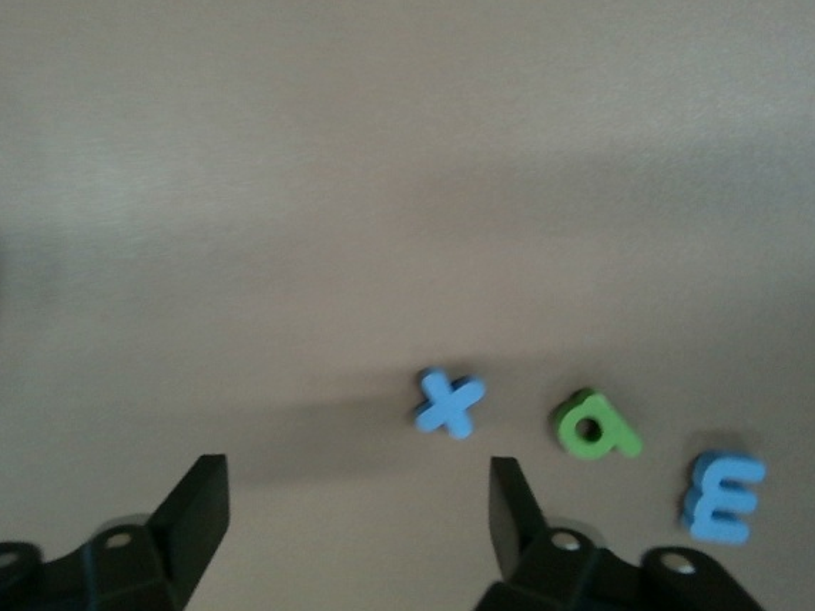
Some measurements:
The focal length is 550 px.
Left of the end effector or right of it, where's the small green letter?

Right

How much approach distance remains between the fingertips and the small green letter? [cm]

~5.4 cm

